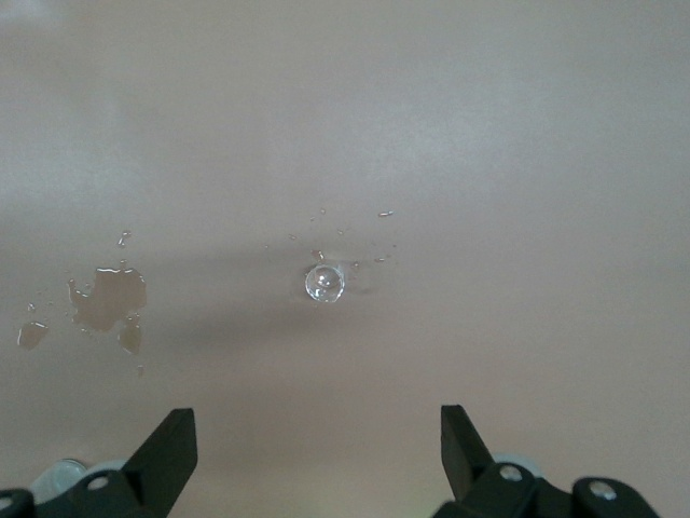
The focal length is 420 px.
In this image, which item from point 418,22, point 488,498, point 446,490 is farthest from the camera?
point 446,490

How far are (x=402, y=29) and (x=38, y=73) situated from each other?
508 millimetres

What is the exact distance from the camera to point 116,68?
57.3 cm

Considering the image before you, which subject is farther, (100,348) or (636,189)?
(100,348)

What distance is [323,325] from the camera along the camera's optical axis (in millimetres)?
626

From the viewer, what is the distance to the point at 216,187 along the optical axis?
0.597 metres

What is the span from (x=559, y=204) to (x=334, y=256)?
327 mm

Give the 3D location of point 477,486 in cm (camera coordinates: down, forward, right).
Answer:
(5.7, 10.5, 3.3)

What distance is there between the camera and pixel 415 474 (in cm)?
66.3

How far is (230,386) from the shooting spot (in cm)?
64.7

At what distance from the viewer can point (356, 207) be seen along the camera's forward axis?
0.596 meters

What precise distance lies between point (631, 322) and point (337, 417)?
46.3 cm

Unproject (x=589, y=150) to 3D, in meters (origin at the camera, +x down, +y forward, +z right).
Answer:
(-0.153, 0.574, 0.335)

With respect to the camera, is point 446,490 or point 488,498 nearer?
point 488,498

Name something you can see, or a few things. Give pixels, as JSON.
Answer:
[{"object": "glass cup", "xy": [325, 284]}]

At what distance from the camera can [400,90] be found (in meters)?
0.569

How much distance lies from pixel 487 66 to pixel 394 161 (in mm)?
177

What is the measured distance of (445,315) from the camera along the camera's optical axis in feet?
2.027
